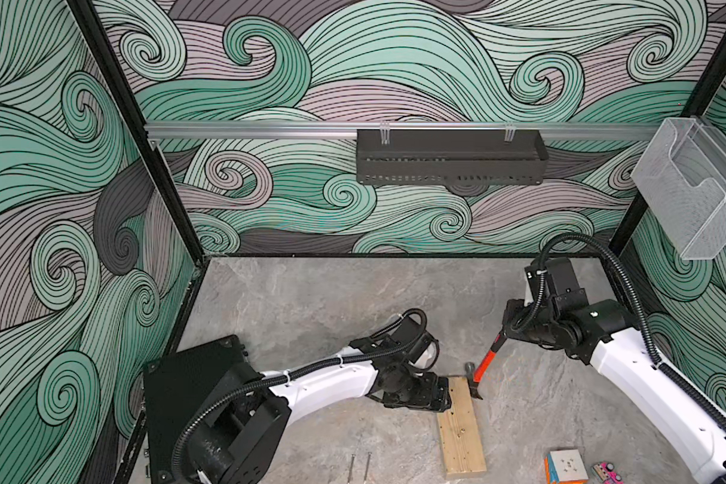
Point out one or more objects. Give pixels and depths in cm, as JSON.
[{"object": "claw hammer red black handle", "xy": [475, 375], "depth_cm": 94.1}, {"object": "wooden block with nails", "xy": [463, 452], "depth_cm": 84.2}, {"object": "colourful puzzle cube", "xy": [563, 470], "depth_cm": 80.3}, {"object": "small pink toy", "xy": [605, 471], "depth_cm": 82.9}]
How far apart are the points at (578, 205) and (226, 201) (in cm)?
93.6
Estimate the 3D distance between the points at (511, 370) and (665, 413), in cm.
53.3
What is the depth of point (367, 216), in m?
1.181
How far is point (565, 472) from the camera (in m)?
0.801
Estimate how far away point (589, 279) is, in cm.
117.3
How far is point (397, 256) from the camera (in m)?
1.258
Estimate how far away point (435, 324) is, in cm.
112.5
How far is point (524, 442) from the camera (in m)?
0.895
